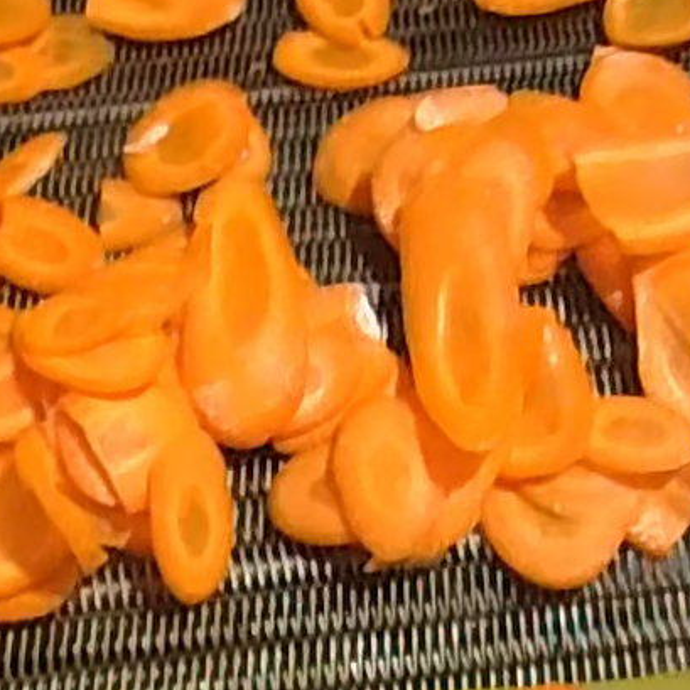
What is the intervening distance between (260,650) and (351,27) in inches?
11.82

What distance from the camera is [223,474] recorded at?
1.381 ft

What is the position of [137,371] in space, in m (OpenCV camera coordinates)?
(-0.078, 0.010, 0.418)

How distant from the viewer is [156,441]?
0.414 m

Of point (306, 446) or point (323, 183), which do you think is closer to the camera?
point (306, 446)

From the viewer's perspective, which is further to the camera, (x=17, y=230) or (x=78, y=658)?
(x=17, y=230)

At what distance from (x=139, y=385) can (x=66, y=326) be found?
41 millimetres

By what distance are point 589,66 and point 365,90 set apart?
0.107m

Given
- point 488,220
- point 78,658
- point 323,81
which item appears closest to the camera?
point 78,658

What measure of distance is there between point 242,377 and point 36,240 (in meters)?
0.116

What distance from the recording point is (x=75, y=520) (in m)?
0.396

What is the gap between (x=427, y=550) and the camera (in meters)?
0.410

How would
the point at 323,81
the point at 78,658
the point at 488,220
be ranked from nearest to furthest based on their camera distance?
the point at 78,658 → the point at 488,220 → the point at 323,81

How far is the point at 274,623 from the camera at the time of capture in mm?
419

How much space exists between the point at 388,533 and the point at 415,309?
0.321 ft

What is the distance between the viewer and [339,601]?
1.373 feet

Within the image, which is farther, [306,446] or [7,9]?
[7,9]

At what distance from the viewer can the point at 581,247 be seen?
0.479 m

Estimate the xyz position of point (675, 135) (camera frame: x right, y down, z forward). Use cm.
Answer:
(14.3, -9.1, 48.8)

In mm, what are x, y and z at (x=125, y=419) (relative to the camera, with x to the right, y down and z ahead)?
(-81, 27, 411)

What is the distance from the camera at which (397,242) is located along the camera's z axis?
0.472m

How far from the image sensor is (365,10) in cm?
55.3
